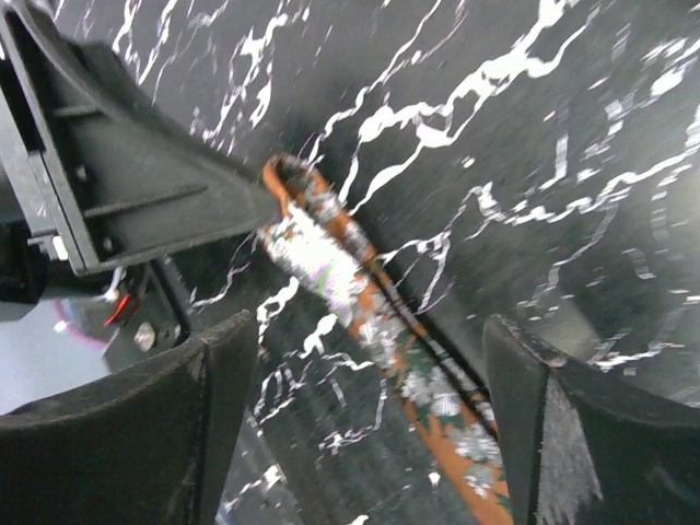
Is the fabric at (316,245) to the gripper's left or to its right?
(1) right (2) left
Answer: 2
